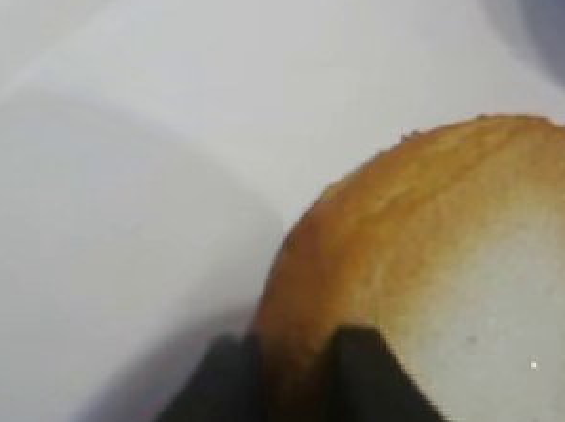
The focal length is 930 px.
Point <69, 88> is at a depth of 17.7 centimetres.
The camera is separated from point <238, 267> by 19.1 centimetres.
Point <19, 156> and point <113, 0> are 3.8 centimetres apart.
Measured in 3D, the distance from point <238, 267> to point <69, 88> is 4.9 centimetres.
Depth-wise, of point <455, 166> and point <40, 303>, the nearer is point <455, 166>.
